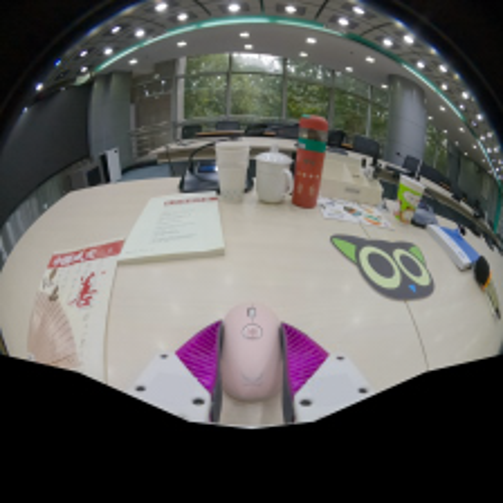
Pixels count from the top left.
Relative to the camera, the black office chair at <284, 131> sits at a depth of 89 inches.
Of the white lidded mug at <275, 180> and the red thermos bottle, the red thermos bottle is taller.
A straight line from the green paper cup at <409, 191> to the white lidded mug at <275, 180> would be 15 inches long.
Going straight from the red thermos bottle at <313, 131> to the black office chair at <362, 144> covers 122 inches.
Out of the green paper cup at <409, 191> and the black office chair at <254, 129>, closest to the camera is the green paper cup.
